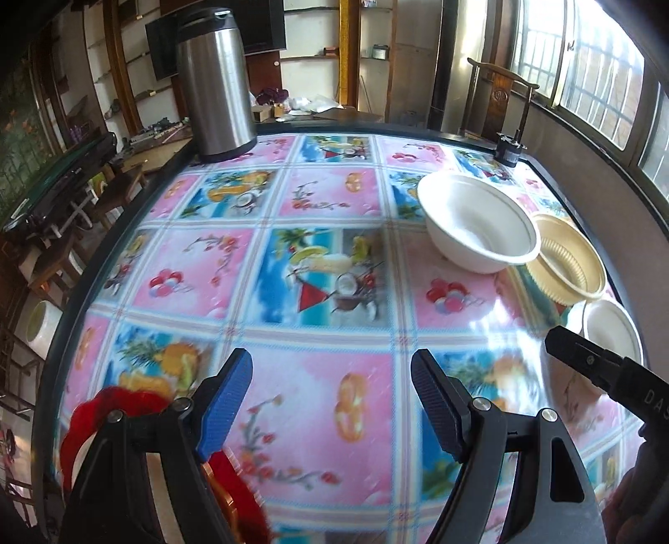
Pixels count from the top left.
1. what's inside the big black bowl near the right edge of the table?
the big bowl is white, and it looks empty
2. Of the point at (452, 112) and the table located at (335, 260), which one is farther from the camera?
point at (452, 112)
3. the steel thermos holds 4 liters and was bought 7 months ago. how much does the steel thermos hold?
the steel thermos holds 4 liters.
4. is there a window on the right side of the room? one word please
yes
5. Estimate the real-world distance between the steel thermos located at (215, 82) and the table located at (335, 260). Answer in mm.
376
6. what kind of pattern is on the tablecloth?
squares with fruit and flower pictures
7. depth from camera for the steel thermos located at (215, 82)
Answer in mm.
303
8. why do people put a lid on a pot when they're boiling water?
a lid traps heat and steam so the water boils faster.
